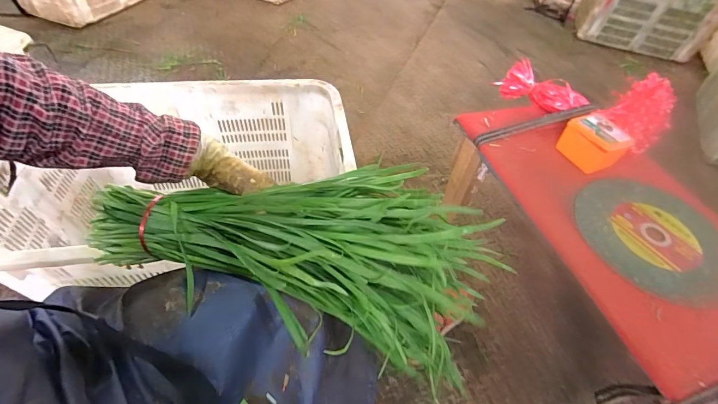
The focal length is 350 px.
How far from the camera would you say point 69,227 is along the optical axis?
0.821 meters

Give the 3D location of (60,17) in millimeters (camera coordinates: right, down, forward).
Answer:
(-1444, -890, 1673)

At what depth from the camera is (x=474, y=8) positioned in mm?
2206

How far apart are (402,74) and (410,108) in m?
0.272

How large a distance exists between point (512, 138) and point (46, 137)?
0.768 metres

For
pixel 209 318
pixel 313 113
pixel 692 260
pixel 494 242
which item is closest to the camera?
pixel 209 318

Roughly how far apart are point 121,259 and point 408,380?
637 millimetres

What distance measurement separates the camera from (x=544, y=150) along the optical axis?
76.0cm

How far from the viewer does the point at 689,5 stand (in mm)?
1823

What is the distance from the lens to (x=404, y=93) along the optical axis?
155.2 cm

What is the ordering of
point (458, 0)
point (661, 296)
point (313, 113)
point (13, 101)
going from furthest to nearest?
1. point (458, 0)
2. point (313, 113)
3. point (661, 296)
4. point (13, 101)

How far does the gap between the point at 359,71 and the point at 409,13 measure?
29.95 inches

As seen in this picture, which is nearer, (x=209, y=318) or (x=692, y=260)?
(x=209, y=318)

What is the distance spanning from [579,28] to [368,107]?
1.594 meters

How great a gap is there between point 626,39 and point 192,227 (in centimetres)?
261.1

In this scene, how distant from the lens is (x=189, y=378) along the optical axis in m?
0.382

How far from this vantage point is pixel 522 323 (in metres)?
0.918

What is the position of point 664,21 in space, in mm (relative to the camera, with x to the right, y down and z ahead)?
(1682, -994, 1908)

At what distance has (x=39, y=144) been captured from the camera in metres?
0.324

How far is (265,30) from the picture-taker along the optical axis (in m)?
1.773

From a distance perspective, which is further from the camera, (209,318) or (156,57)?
(156,57)

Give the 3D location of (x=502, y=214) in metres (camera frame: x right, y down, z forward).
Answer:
(0.479, 0.041, 1.154)

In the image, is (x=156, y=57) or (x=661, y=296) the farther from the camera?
(x=156, y=57)
